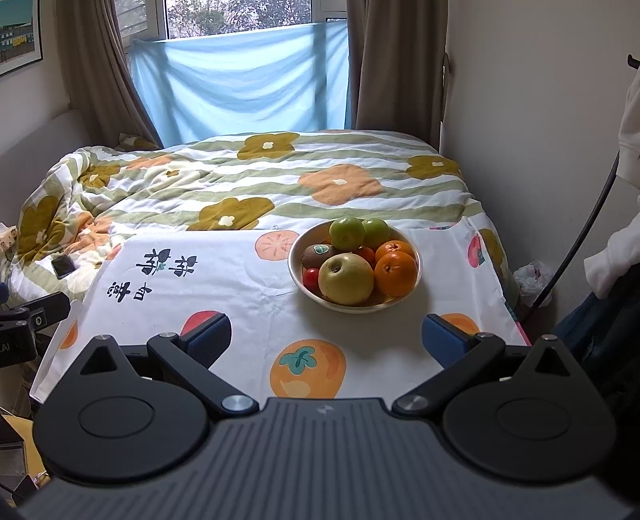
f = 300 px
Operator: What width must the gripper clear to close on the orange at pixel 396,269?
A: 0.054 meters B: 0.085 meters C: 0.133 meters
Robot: A
